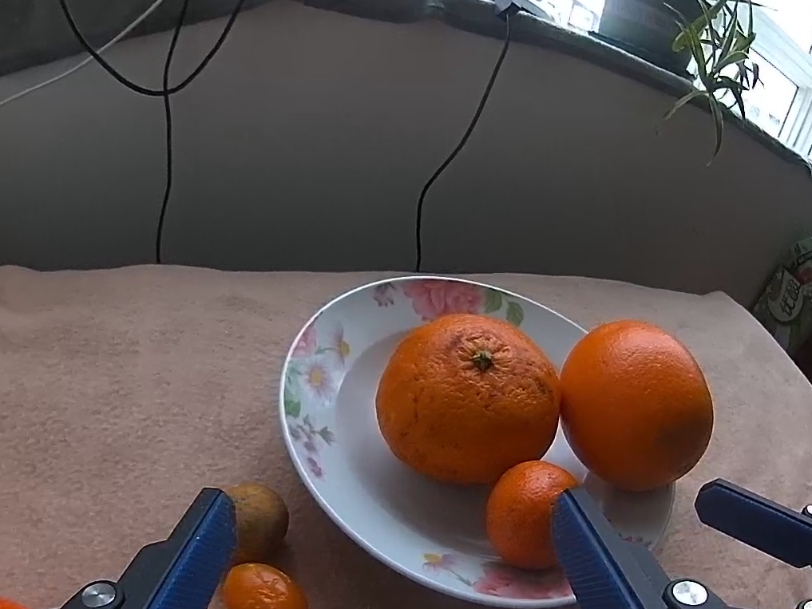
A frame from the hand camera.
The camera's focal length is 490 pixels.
Query: width of the tangerine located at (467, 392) less than 3 centimetres? Yes or no?
Result: No
Query: When the tangerine is moved to the flowered plate located at (418, 525), is the motion up or down in the image?
Result: Down
